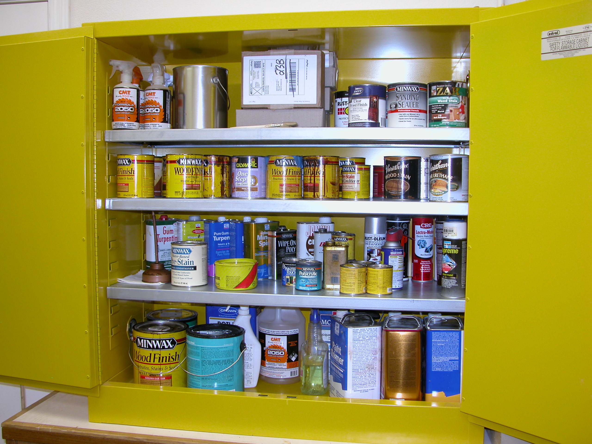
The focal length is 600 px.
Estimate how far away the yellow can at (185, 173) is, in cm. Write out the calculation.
Endpoints: (182, 154), (182, 198)
True size ≈ 12.8 cm
Size in pixels = 198 - 154 = 44 px
Depth = focal length * true size / size in pixels = 600 * 12.8 / 44 = 174.5 cm
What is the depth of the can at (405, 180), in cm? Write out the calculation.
Endpoints: (402, 156), (402, 199)
True size ≈ 12.7 cm
Size in pixels = 199 - 156 = 43 px
Depth = focal length * true size / size in pixels = 600 * 12.7 / 43 = 177.2 cm
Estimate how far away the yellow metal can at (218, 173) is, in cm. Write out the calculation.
Endpoints: (216, 155), (216, 197)
True size ≈ 12.9 cm
Size in pixels = 197 - 155 = 42 px
Depth = focal length * true size / size in pixels = 600 * 12.9 / 42 = 184.3 cm
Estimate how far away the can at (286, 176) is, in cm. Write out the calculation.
Endpoints: (284, 155), (284, 198)
True size ≈ 12.7 cm
Size in pixels = 198 - 155 = 43 px
Depth = focal length * true size / size in pixels = 600 * 12.7 / 43 = 177.2 cm
